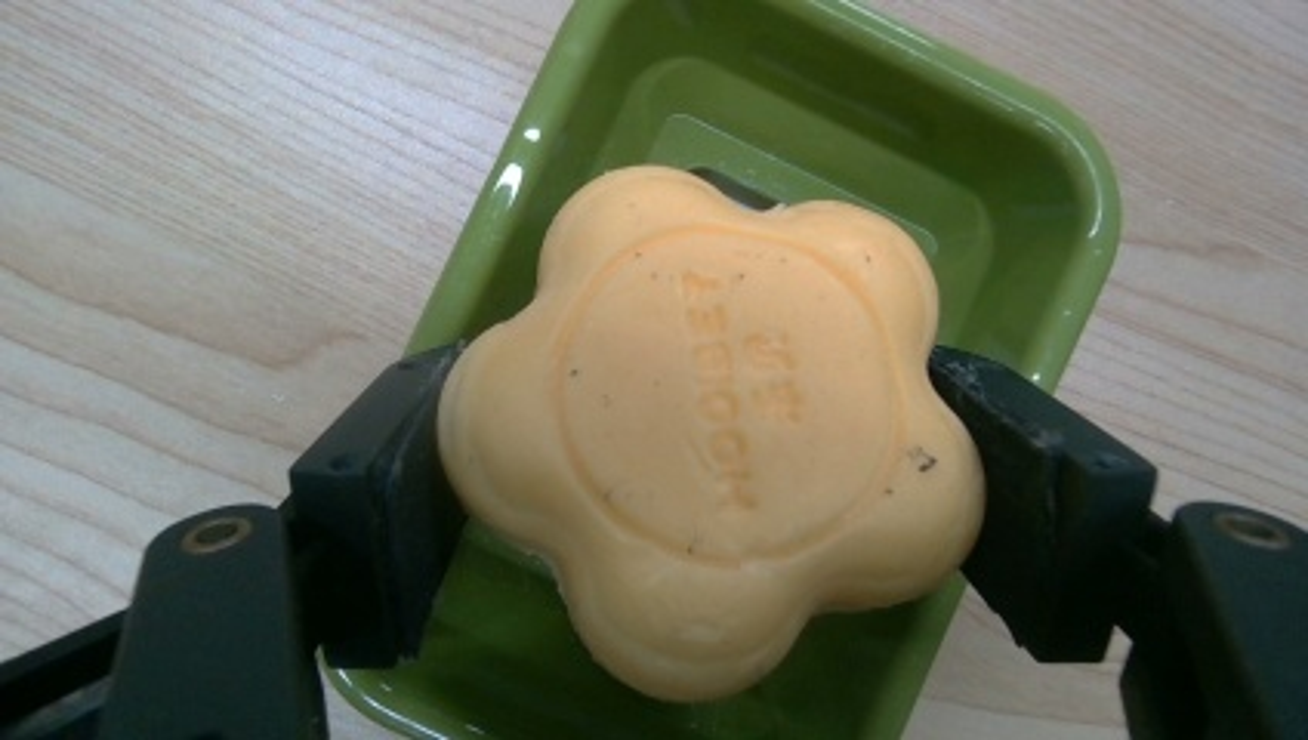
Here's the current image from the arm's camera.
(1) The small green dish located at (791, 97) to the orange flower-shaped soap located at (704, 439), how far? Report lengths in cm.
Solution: 7.9 centimetres
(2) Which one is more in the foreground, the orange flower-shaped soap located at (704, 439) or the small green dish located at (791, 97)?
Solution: The orange flower-shaped soap
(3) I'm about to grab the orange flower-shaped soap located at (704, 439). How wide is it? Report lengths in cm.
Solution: 5.4 centimetres
